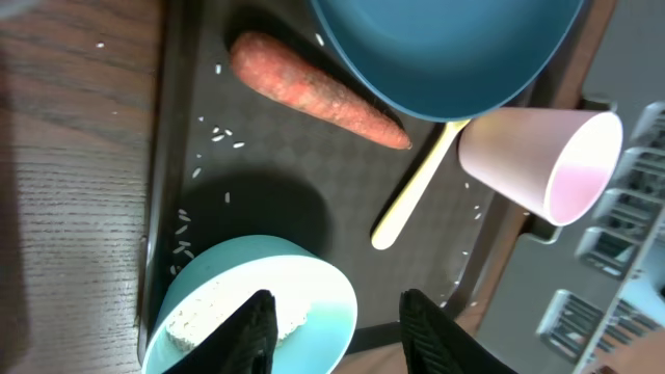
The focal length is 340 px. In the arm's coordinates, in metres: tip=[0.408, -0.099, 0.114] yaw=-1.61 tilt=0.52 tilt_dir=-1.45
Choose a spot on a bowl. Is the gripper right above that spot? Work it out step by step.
Bowl: pixel (260, 258)
Spot straight below the gripper: (230, 177)
Error right in the image ≈ 0.002 m
Error up in the image ≈ -0.029 m
Image right, in the arm's axes = (cos(yaw), sin(yaw)) = (cos(-1.61), sin(-1.61)) = (-0.039, -0.999)
Image up, in the arm's axes = (-sin(yaw), cos(yaw)) = (0.999, -0.039)
Move = error right · image right + error up · image up = 0.002 · (-0.039, -0.999) + (-0.029) · (0.999, -0.039) = (-0.029, -0.001) m
Goal = tip + move = (0.408, -0.099) + (-0.029, -0.001) = (0.379, -0.100) m
Length of the move = √((-0.029)² + (-0.001)²) = 0.029 m
Lined up (within 0.02 m)? 0.029 ≥ 0.02, so no
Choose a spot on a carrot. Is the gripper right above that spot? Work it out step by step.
Carrot: pixel (268, 67)
Spot straight below the gripper: (230, 177)
Error right in the image ≈ 0.018 m
Error up in the image ≈ 0.061 m
Image right, in the arm's axes = (cos(yaw), sin(yaw)) = (cos(-1.61), sin(-1.61)) = (-0.039, -0.999)
Image up, in the arm's axes = (-sin(yaw), cos(yaw)) = (0.999, -0.039)
Move = error right · image right + error up · image up = 0.018 · (-0.039, -0.999) + 0.061 · (0.999, -0.039) = (0.060, -0.020) m
Goal = tip + move = (0.408, -0.099) + (0.060, -0.020) = (0.468, -0.119) m
Length of the move = √(0.060² + (-0.020)²) = 0.063 m
Lined up (within 0.02 m)? 0.063 ≥ 0.02, so no
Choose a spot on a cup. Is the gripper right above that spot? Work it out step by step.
Cup: pixel (541, 154)
Spot straight below the gripper: (230, 177)
Error right in the image ≈ 0.171 m
Error up in the image ≈ 0.012 m
Image right, in the arm's axes = (cos(yaw), sin(yaw)) = (cos(-1.61), sin(-1.61)) = (-0.039, -0.999)
Image up, in the arm's axes = (-sin(yaw), cos(yaw)) = (0.999, -0.039)
Move = error right · image right + error up · image up = 0.171 · (-0.039, -0.999) + 0.012 · (0.999, -0.039) = (0.005, -0.171) m
Goal = tip + move = (0.408, -0.099) + (0.005, -0.171) = (0.413, -0.270) m
Length of the move = √(0.005² + (-0.171)²) = 0.171 m
Lined up (within 0.02 m)? 0.171 ≥ 0.02, so no
